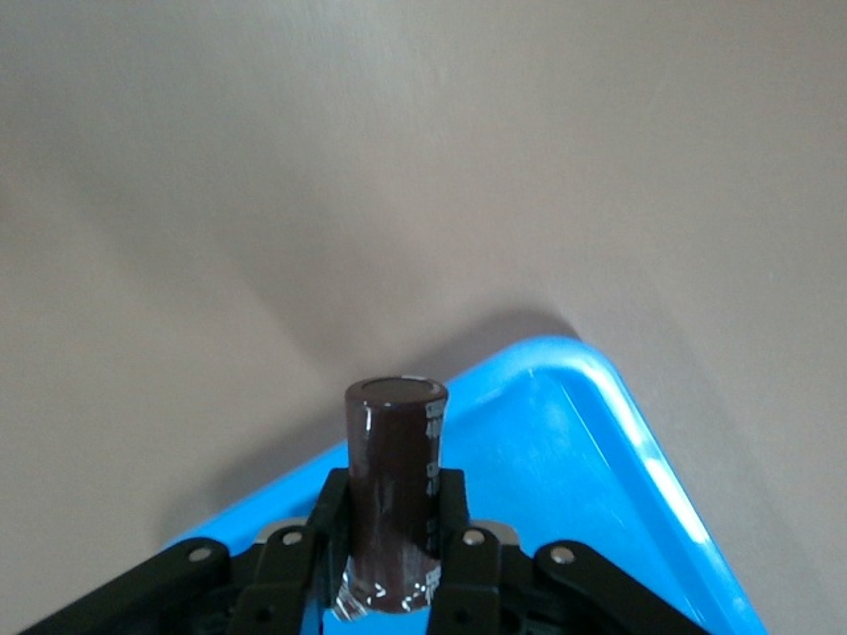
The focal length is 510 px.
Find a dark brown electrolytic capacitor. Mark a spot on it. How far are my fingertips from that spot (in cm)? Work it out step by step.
Where the fingertips would meet: pixel (395, 516), depth ≈ 16.4 cm
Dark brown electrolytic capacitor: pixel (395, 413), depth ≈ 13.0 cm
Forward = object depth − fingertip depth = 13.0 − 16.4 = -3.4 cm
Right of the fingertips ≈ 0.2 cm
Down from the fingertips ≈ -3.9 cm
Distance = √(forward² + right² + down²) = √((-3.4)² + 0.2² + (-3.9)²) = 5.2 cm
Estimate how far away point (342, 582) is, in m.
0.146
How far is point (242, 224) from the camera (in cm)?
25.7
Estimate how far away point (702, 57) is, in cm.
23.7
